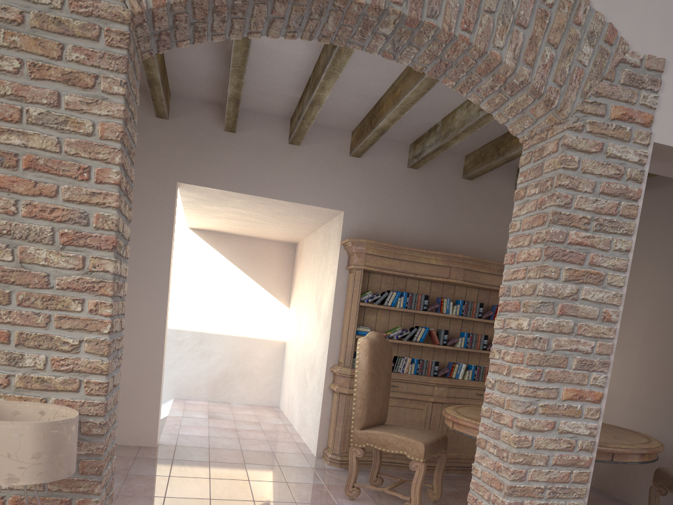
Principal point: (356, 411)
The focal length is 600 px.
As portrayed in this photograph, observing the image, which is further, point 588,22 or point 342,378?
point 342,378

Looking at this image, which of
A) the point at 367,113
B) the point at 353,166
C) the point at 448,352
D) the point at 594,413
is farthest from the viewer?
the point at 448,352

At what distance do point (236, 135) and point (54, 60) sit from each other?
10.1ft

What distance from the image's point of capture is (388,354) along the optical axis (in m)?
4.48

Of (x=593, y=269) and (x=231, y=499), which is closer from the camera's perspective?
(x=593, y=269)

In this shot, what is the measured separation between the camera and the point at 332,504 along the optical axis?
421cm

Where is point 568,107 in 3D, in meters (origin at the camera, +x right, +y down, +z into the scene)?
(0.91, -1.30, 2.54)

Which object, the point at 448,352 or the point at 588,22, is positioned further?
the point at 448,352

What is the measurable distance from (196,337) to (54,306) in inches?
232

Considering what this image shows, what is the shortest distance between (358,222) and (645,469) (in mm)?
3304

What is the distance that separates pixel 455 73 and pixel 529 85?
35 cm

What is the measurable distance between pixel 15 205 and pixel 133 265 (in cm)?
292

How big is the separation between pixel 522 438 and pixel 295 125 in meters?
3.29

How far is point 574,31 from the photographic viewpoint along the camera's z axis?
249 cm

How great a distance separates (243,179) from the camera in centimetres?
502

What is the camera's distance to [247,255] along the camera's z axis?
26.0 feet

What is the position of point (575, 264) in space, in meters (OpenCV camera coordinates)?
(0.99, -0.66, 2.69)

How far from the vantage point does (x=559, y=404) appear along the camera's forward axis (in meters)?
2.78

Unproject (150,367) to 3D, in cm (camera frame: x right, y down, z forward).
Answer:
(-176, -38, 509)

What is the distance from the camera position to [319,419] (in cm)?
557

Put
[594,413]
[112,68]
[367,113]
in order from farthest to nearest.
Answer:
[367,113], [594,413], [112,68]

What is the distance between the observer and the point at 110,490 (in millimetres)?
2596

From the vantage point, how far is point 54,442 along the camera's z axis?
6.41ft
